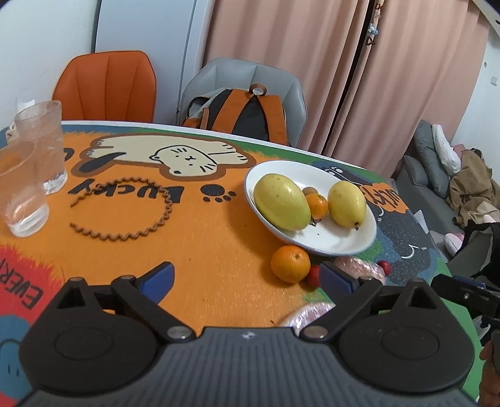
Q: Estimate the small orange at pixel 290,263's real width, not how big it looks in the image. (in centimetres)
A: 4.3cm
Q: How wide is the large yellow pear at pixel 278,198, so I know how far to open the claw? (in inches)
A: 2.2in
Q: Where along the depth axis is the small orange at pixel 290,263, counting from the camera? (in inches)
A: 9.2in
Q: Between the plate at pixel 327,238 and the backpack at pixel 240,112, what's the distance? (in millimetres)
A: 579mm
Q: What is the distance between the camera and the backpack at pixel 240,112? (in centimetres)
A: 74.2cm
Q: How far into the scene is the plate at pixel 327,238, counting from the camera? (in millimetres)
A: 316mm
